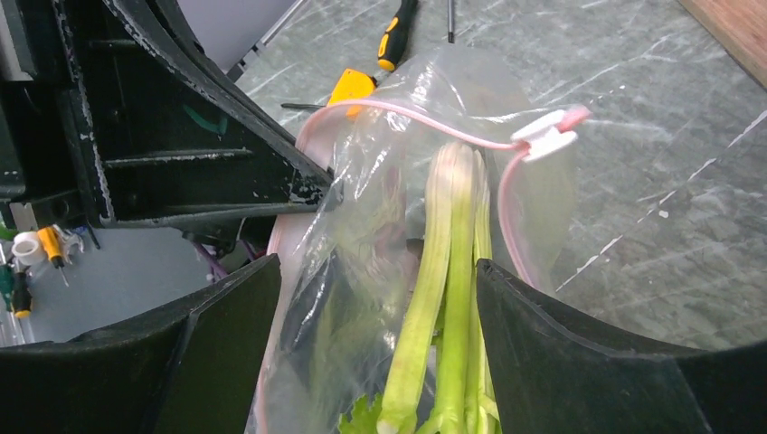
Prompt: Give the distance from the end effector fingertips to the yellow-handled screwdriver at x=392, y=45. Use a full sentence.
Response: The straight-line distance between the gripper tips and the yellow-handled screwdriver at x=392, y=45 is 374mm.

